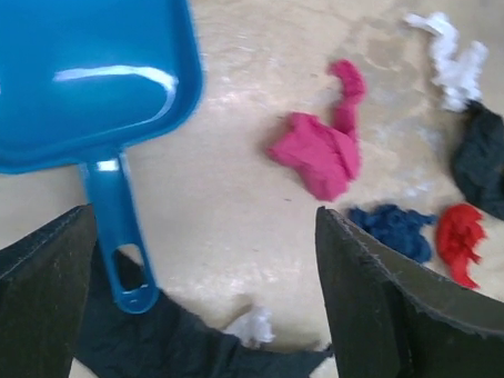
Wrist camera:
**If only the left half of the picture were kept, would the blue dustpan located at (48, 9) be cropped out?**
no

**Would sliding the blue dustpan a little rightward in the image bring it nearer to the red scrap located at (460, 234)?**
yes

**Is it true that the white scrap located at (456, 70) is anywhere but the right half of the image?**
no

